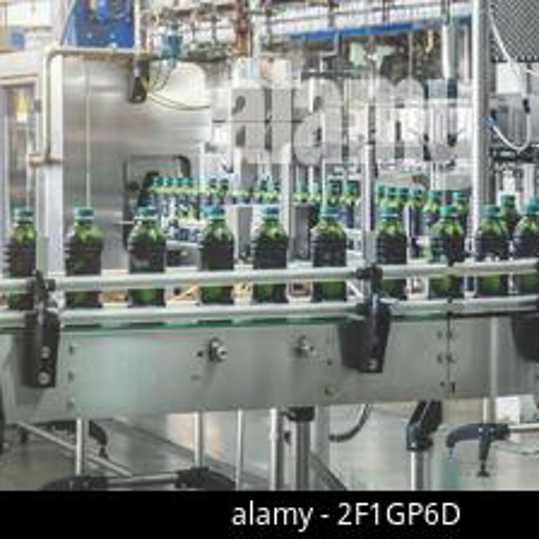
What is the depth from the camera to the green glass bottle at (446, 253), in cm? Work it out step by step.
Edges: (448, 205), (446, 298)
Actual size across the view ≈ 21.8 cm
Size in the image = √((448 − 446)² + (298 − 205)²) = 93 px
Focal length ≈ 1580 px
Depth = focal length × actual size / size in the image = 1580 × 21.8 / 93 = 370.4 cm
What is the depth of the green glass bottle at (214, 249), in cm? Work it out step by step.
Edges: (217, 205), (216, 304)
Actual size across the view ≈ 21.9 cm
Size in the image = √((217 − 216)² + (304 − 205)²) = 99 px
Depth = focal length × actual size / size in the image = 1580 × 21.9 / 99 = 349.5 cm
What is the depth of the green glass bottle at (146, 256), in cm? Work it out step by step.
Edges: (146, 207), (146, 306)
Actual size across the view ≈ 21.9 cm
Size in the image = 306 − 207 = 99 px
Depth = focal length × actual size / size in the image = 1580 × 21.9 / 99 = 349.5 cm
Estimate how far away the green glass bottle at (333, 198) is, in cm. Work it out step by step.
Edges: (336, 178), (334, 212)
Actual size across the view ≈ 12.2 cm
Size in the image = √((336 − 334)² + (212 − 178)²) = 34 px
Depth = focal length × actual size / size in the image = 1580 × 12.2 / 34 = 566.9 cm
